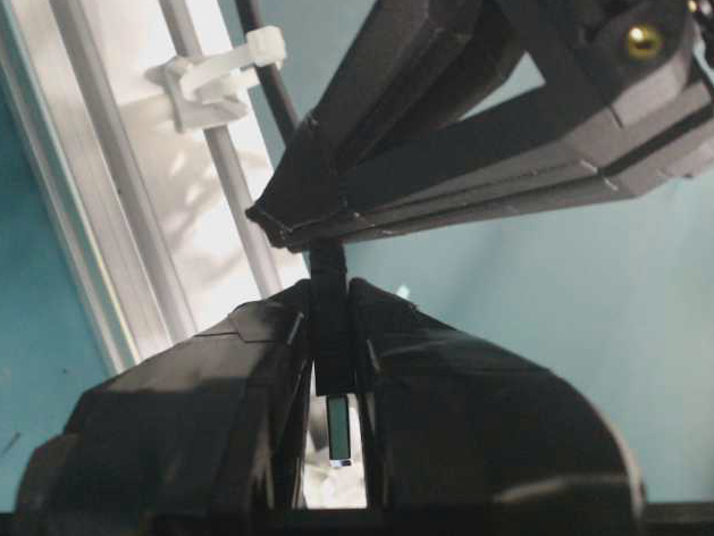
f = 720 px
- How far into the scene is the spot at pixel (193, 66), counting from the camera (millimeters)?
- Around 186 millimeters
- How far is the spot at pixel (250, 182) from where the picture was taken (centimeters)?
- Around 21.0 centimeters
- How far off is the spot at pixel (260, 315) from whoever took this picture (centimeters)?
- Around 13.0 centimeters
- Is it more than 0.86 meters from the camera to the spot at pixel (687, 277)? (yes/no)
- No
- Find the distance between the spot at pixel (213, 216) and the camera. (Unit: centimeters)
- Around 20.3 centimeters
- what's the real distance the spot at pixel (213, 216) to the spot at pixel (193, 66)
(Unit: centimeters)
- Around 4.1 centimeters
